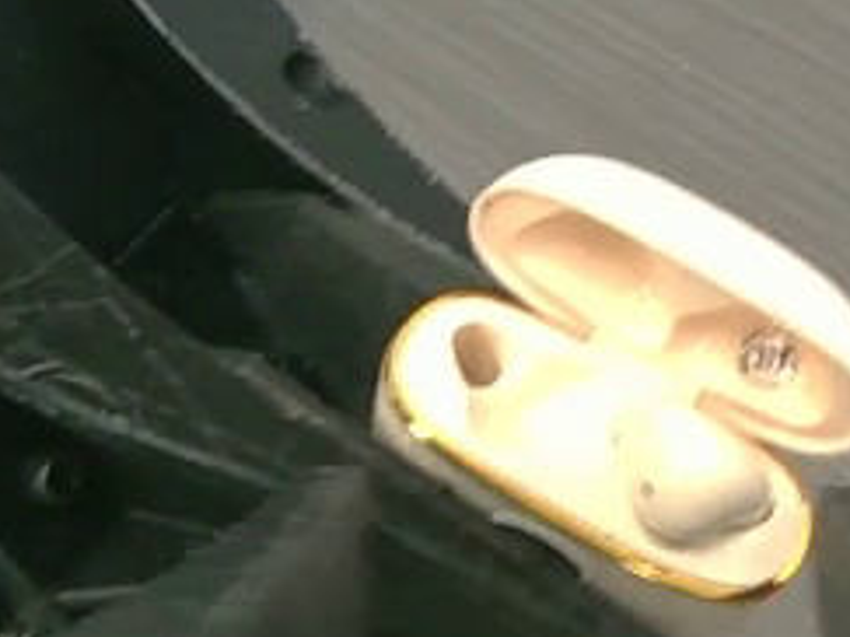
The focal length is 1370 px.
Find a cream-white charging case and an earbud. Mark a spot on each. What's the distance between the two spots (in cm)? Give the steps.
Cream-white charging case: at (648, 302), depth: about 15.8 cm
Earbud: at (701, 491), depth: about 15.0 cm
Gap in the image plane: about 2.2 cm
Depth gap = 15.8 - 15.0 = 0.8 cm
Total distance = sqrt(gap in the image plane^2 + depth gap^2) = sqrt(2.2^2 + 0.8^2) = 2.3 cm
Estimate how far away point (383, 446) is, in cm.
16.0
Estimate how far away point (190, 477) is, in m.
0.16
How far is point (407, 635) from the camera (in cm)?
16.3
